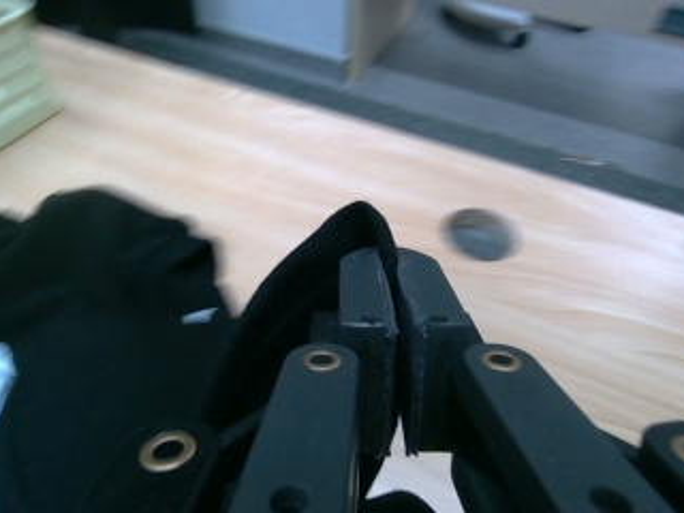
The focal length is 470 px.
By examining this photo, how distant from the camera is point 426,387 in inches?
2.99

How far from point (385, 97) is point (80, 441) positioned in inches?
55.59

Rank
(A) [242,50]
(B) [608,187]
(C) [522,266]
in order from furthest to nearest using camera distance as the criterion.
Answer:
1. (A) [242,50]
2. (B) [608,187]
3. (C) [522,266]

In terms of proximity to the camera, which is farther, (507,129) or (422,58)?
(422,58)

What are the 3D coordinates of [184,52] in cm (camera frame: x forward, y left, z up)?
(159.0, 53.8, 70.1)

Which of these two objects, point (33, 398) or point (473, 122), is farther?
point (473, 122)

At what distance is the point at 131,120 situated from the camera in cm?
38.6

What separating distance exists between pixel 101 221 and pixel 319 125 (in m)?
0.190

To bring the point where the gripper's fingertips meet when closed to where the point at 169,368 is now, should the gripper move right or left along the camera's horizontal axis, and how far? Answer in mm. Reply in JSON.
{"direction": "left", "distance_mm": 97}

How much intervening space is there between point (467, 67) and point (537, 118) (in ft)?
1.120

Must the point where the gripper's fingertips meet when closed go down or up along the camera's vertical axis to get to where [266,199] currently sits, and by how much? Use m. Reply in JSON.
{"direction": "up", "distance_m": 0.046}

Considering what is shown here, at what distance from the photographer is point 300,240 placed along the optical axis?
30.5 centimetres

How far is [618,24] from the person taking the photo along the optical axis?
1117mm

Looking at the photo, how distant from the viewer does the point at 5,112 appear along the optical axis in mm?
349

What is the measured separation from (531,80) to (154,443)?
5.732ft

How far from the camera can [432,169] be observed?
35.6 cm

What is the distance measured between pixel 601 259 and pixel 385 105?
1.228 metres

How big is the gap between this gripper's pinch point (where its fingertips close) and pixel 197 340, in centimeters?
16.5

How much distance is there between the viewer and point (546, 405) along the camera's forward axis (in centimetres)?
5.9

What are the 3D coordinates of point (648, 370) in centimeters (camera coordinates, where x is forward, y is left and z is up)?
(25.0, -16.7, -6.2)

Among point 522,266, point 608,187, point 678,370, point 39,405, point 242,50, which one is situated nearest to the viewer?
point 39,405

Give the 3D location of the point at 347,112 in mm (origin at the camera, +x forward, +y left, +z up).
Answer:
(1408, -17, 437)

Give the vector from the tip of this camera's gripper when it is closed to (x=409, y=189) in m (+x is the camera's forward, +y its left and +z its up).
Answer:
(0.228, -0.040, 0.056)

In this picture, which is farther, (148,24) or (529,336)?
(148,24)

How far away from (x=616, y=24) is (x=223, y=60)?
45.75 inches

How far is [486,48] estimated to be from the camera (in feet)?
5.535

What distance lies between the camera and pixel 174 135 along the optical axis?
375 mm
